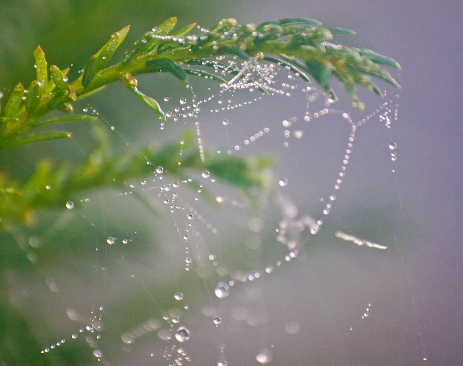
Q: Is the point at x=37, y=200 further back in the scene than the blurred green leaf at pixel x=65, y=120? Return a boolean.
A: true
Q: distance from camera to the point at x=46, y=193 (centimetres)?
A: 13.7 cm
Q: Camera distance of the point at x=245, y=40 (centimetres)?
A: 10.3 cm
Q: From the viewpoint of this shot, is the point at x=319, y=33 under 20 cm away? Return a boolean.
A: true
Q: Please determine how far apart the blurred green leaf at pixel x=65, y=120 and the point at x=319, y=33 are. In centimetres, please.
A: 7.4 cm
